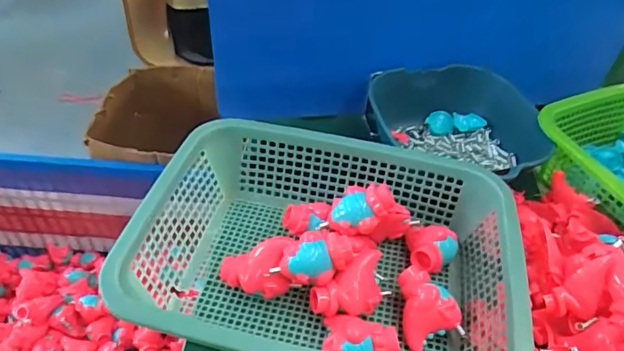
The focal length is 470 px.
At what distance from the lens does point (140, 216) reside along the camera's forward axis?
42.1 centimetres

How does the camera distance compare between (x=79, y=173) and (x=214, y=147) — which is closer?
(x=214, y=147)

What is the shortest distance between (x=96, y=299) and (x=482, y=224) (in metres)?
0.745

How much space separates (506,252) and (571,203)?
6.57 inches

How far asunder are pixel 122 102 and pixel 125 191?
35.3 cm

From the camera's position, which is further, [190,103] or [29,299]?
[190,103]

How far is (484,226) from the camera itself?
49.4 centimetres

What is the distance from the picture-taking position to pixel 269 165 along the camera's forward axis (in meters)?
0.555

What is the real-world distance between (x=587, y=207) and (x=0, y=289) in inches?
46.80

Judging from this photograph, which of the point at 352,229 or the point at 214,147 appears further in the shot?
the point at 214,147

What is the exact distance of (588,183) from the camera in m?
0.558

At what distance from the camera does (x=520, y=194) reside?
0.567 metres

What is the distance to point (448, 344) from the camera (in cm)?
43.9

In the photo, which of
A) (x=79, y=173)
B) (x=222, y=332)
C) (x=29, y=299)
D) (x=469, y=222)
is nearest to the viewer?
(x=222, y=332)

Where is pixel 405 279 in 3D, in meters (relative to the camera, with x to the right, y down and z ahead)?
(0.091, 0.102, 0.455)

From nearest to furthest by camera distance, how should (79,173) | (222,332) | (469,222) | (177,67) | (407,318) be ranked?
(222,332) → (407,318) → (469,222) → (79,173) → (177,67)

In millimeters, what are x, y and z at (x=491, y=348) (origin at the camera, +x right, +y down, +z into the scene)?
(153, 147, 391)

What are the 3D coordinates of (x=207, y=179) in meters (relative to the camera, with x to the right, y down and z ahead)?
(-0.116, 0.005, 0.529)

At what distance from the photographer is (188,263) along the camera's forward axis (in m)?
0.492

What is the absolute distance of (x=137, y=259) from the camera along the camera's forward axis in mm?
413

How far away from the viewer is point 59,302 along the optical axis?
91.1cm

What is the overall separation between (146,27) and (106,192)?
1.457 ft

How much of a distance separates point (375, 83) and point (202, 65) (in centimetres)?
75.8
